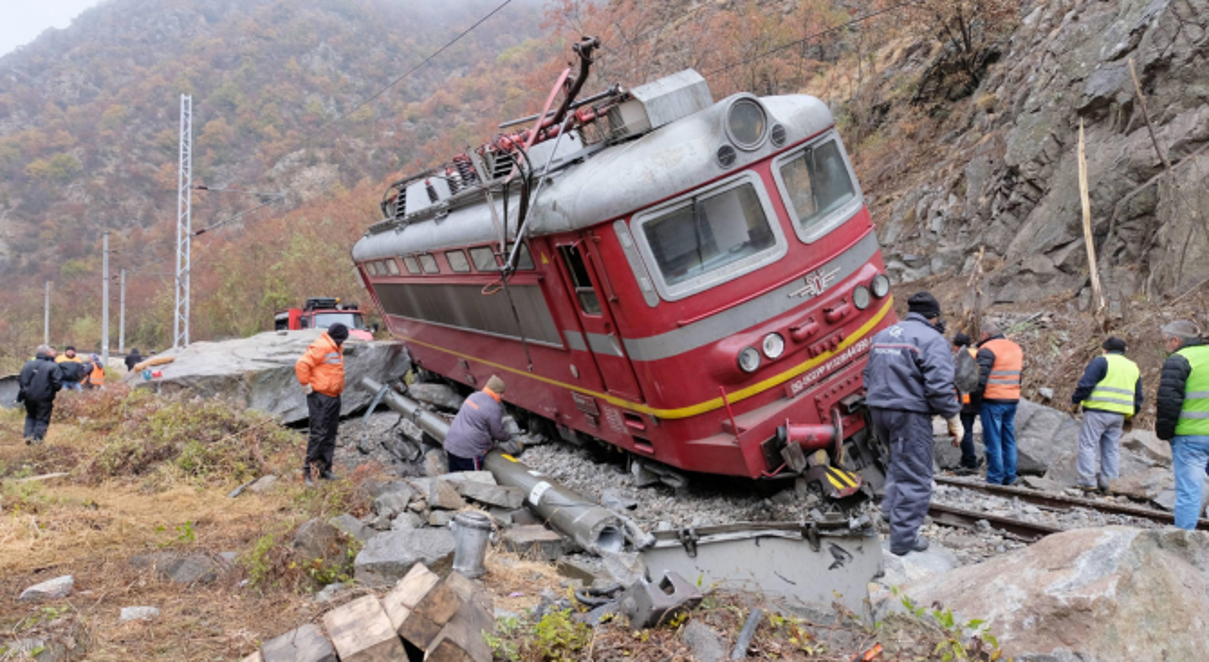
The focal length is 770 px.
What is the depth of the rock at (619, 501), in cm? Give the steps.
Opposite edges: (601, 494), (638, 507)
Actual size: about 36.9 cm
Size in pixels = sqrt((638 - 601)^2 + (507 - 494)^2) = 39 px
Depth = focal length * actual size / size in pixels = 770 * 36.9 / 39 = 728.5 cm
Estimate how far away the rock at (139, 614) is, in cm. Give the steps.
Opposite edges: (119, 614), (159, 612)
Actual size: about 22.7 cm
Size in pixels = sqrt((159 - 119)^2 + (614 - 612)^2) = 40 px
Depth = focal length * actual size / size in pixels = 770 * 22.7 / 40 = 437.0 cm
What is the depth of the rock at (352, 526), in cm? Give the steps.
Opposite edges: (332, 517), (371, 537)
Actual size: about 31.2 cm
Size in pixels = sqrt((371 - 332)^2 + (537 - 517)^2) = 44 px
Depth = focal length * actual size / size in pixels = 770 * 31.2 / 44 = 546.0 cm
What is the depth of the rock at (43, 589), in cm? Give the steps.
Opposite edges: (19, 599), (74, 582)
Actual size: about 35.4 cm
Size in pixels = sqrt((74 - 19)^2 + (599 - 582)^2) = 58 px
Depth = focal length * actual size / size in pixels = 770 * 35.4 / 58 = 470.0 cm
